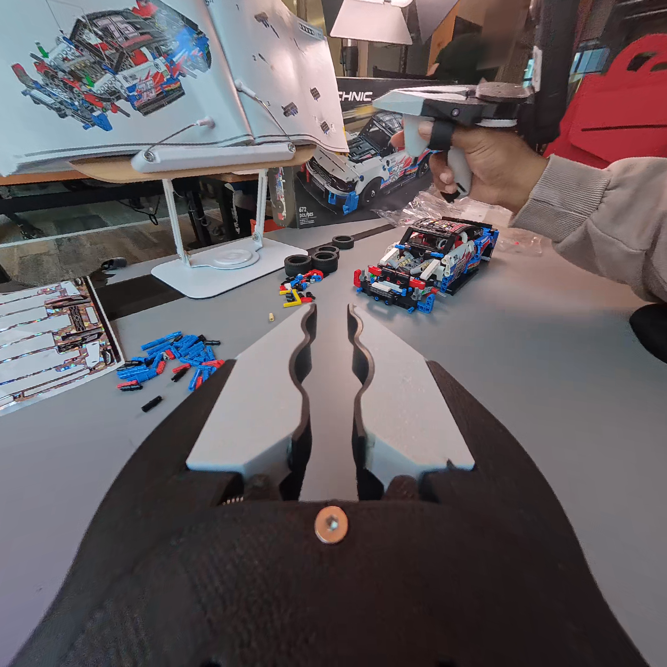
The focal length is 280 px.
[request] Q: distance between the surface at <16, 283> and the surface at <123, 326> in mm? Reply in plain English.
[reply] Roughly 181 mm in a straight line.
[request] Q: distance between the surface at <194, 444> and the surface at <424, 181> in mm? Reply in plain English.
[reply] Roughly 792 mm in a straight line.
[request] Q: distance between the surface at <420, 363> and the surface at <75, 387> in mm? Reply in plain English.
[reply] Roughly 312 mm in a straight line.
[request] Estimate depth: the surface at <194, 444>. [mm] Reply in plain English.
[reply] Depth: 68 mm.
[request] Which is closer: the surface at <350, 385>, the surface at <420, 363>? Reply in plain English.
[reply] Pretty sure it's the surface at <420, 363>.
